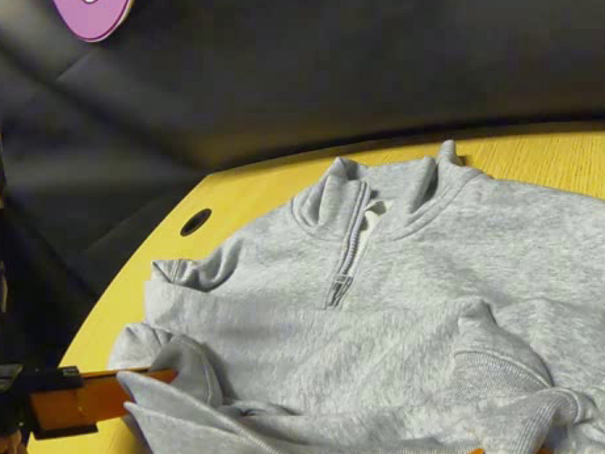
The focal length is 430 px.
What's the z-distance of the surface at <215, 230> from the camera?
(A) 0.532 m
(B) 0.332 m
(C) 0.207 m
A
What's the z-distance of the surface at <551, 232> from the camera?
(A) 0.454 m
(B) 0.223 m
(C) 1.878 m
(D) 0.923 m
B
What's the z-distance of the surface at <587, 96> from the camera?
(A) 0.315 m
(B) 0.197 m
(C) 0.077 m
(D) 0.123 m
A
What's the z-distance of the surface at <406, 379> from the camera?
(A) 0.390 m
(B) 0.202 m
B
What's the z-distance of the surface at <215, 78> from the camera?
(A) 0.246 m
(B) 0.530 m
B
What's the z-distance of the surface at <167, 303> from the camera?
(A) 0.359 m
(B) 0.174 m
A
